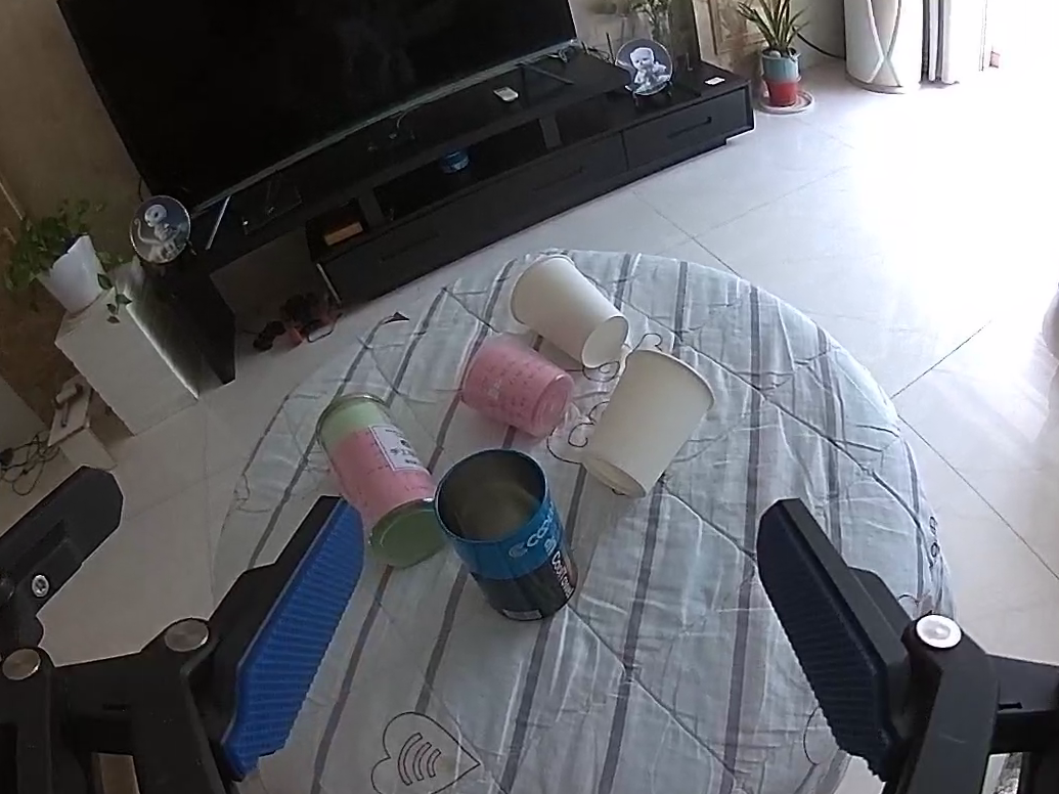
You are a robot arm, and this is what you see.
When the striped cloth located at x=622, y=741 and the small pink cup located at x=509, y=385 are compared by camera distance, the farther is the small pink cup.
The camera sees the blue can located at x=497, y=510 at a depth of 14.2 inches.
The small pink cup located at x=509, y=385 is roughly 3.3 inches across.
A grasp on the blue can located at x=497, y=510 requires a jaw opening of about 2.4 inches.
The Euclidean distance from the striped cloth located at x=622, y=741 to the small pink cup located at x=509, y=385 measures 10.8 inches.
